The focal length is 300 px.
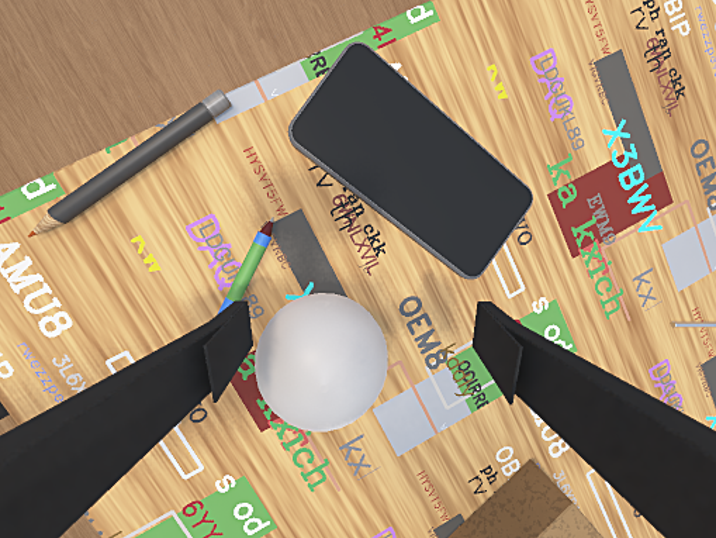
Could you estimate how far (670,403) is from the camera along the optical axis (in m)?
0.228

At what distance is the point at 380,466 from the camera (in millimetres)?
201

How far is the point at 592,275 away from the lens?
0.210 metres

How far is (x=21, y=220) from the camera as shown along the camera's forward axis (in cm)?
16.2

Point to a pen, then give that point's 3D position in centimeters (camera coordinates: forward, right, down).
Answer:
[134, 162], at (15.9, -11.7, -5.6)

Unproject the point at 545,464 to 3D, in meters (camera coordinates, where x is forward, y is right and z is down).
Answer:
(0.218, 0.136, 0.141)

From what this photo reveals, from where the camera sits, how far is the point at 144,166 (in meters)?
0.163

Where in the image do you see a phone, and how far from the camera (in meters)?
(410, 161), 0.178 meters

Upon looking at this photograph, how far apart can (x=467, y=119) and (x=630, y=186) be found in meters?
0.127

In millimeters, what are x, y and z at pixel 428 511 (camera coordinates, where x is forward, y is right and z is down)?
(209, 49, 168)

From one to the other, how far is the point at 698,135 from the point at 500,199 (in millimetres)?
161

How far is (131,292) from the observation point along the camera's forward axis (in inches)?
6.78

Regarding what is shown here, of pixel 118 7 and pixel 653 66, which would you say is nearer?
pixel 653 66

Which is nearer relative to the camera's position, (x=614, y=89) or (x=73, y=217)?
(x=73, y=217)

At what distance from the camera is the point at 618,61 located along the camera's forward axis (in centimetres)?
19.9

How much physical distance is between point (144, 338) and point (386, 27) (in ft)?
0.757

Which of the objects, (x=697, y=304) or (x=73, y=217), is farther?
(x=697, y=304)

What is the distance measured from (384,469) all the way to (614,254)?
217 mm

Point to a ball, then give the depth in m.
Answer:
[321,362], 0.123 m

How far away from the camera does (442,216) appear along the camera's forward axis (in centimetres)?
18.4
